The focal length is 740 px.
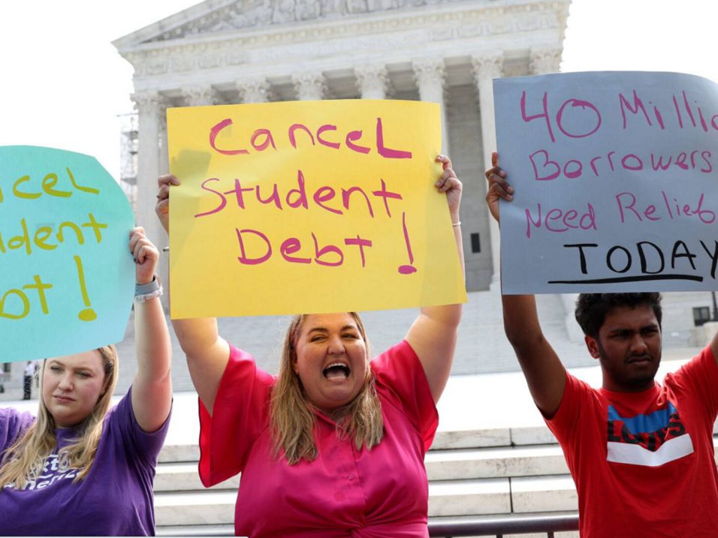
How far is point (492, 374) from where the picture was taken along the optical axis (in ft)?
72.2

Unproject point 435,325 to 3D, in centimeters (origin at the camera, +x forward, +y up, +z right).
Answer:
(294, -22, 30)

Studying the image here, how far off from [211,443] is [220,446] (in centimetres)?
4

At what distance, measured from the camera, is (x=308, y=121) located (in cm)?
271

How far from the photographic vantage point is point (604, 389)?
2954 millimetres

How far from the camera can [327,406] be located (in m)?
2.69

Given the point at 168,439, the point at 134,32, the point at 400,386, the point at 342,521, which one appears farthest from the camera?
the point at 134,32

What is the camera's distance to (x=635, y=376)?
2784 mm

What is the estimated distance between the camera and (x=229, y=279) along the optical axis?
2517 mm

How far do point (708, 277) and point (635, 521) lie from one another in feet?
2.87

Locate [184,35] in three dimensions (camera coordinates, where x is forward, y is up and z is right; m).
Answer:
(38.29, 12.10, -9.05)

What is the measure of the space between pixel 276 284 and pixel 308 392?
0.46 metres

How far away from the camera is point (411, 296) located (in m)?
2.54

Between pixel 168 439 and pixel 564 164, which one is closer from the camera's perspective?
pixel 564 164

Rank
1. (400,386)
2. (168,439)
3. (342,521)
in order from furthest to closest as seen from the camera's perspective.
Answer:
(168,439) → (400,386) → (342,521)

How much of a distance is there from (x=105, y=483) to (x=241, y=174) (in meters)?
1.22

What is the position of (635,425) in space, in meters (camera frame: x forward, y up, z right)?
(2.75, -0.57, 1.01)

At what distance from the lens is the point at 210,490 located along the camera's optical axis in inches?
277

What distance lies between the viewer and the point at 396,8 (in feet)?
121

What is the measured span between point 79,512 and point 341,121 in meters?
1.68

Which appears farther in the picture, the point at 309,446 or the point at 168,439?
the point at 168,439

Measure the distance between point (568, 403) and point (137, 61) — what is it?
39098 mm

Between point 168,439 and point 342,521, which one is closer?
point 342,521
